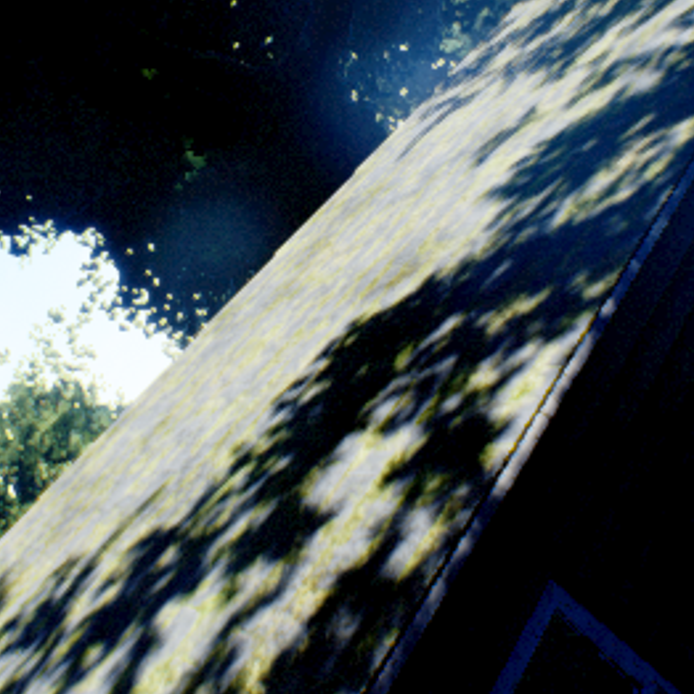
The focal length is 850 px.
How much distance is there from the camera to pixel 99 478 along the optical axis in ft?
28.2

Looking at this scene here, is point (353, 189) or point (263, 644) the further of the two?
point (353, 189)

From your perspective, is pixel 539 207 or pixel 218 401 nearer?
pixel 539 207

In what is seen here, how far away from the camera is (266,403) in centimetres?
692

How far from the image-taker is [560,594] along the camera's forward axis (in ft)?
17.7

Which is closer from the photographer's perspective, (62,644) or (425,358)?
(425,358)

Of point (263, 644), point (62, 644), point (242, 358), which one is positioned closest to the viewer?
point (263, 644)

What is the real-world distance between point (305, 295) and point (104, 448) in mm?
2783

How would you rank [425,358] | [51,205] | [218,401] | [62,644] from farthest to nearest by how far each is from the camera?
[51,205] > [218,401] > [62,644] > [425,358]

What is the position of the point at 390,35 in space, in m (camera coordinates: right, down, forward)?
(1.30, -9.05, 23.33)

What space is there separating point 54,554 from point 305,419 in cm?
298

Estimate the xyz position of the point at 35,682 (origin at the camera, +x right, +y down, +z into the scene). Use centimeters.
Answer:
(-197, 203, 583)

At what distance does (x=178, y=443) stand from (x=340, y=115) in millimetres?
16387

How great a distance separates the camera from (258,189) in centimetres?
2397

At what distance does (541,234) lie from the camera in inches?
226

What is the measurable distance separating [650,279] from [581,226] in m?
1.28

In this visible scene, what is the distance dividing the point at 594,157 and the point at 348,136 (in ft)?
54.9

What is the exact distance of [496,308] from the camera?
17.5 ft

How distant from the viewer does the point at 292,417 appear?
6.30m

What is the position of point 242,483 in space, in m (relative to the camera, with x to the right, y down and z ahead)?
(-0.71, 0.85, 6.00)

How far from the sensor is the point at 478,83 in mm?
11190

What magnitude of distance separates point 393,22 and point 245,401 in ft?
62.7

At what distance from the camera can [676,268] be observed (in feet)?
21.3
